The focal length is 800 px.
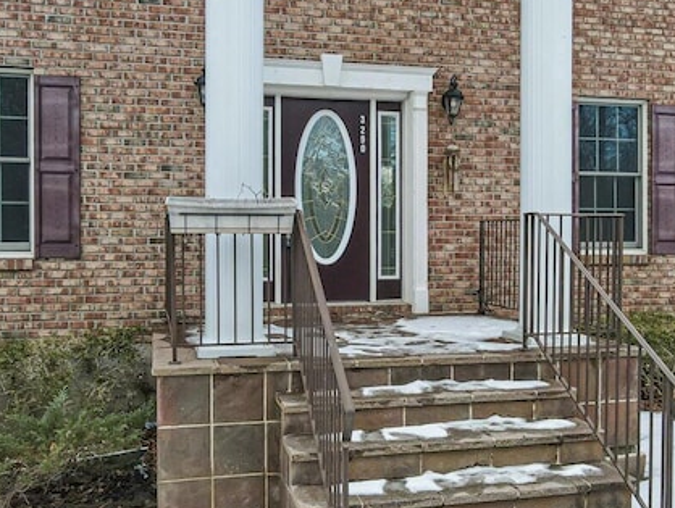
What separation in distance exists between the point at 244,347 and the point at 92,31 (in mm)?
3800

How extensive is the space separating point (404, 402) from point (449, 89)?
412cm

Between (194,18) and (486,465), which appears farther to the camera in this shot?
(194,18)

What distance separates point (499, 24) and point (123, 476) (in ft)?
17.7

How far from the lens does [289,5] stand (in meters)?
7.39

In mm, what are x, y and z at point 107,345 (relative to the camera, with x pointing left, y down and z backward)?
(1811, 728, -6421)

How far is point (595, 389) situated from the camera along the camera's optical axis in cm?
449

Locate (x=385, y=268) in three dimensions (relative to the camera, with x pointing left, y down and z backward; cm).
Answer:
(-46, 14, -768)

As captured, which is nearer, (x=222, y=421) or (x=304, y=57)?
(x=222, y=421)

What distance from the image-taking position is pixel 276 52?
733 cm

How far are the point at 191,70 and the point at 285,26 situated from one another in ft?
3.11

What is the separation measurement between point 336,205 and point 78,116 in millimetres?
2398

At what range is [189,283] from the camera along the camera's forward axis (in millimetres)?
7143

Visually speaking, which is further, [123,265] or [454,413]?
[123,265]

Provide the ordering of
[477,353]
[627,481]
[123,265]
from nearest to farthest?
[627,481] → [477,353] → [123,265]

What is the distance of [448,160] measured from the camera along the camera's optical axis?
24.9ft

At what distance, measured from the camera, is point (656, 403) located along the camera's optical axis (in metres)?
6.80

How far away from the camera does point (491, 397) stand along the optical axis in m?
4.34

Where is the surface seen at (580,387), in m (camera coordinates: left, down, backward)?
(-1.46, 0.80, -4.73)

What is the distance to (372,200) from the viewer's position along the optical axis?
7616 mm

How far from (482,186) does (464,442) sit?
13.7 ft

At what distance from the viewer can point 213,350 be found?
4.63m

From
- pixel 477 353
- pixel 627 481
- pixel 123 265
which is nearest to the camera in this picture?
pixel 627 481
